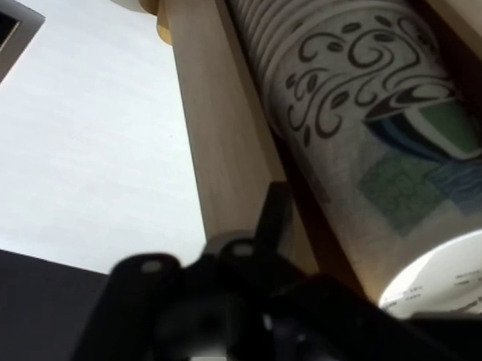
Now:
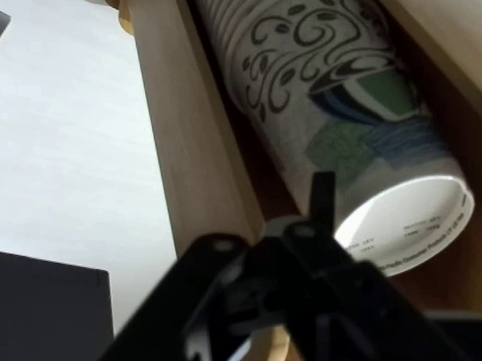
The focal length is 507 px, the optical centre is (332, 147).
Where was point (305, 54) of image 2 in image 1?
[361, 76]
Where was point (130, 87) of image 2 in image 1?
[160, 93]
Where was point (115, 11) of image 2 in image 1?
[153, 18]
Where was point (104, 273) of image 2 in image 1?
hidden
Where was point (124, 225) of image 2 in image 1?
[144, 233]
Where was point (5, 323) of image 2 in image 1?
[19, 328]
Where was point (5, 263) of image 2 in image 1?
[23, 265]
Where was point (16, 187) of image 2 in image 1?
[38, 189]
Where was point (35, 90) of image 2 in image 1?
[64, 93]
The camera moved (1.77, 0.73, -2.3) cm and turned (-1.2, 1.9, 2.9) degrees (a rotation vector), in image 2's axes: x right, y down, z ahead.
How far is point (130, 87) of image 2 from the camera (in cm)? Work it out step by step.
In image 1: (160, 93)
Lens distortion: small
With the camera's turn undone = (160, 93) rotated by (1.2, -1.9, -2.9) degrees = (138, 91)
Parallax in x = 138 − 130 = 8 px, too small to triangulate
Depth ≈ 59.7 cm
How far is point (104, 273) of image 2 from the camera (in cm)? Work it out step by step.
In image 1: hidden, so can't triangulate
Depth ≈ 80.6 cm
